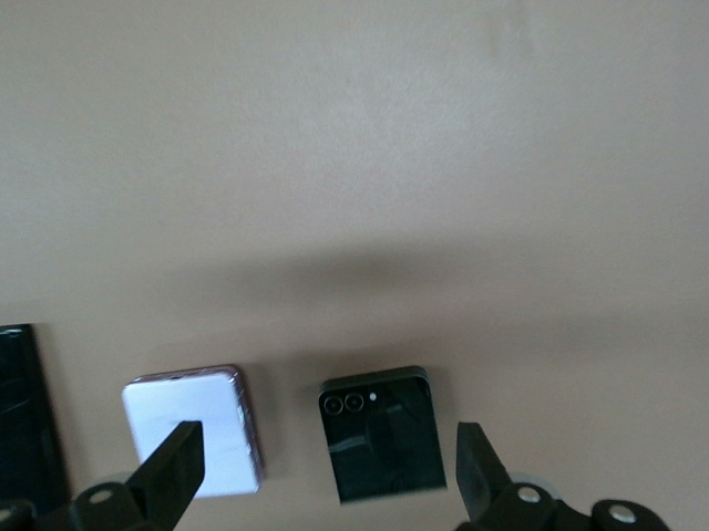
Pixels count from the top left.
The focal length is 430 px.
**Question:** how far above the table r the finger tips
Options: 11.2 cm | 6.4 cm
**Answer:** 11.2 cm

